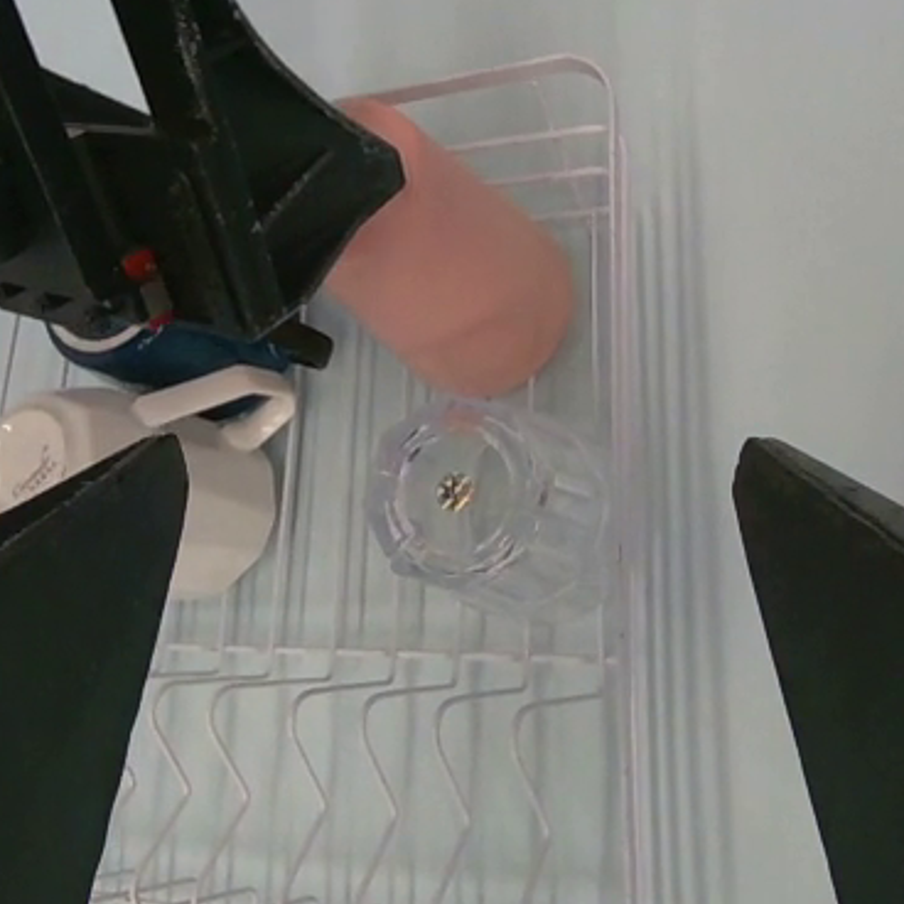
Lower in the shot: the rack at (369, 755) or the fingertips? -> the rack at (369, 755)
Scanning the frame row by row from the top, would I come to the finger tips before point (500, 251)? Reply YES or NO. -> NO
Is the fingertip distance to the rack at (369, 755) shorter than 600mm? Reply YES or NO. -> YES
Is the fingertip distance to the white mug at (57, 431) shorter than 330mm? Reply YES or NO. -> YES
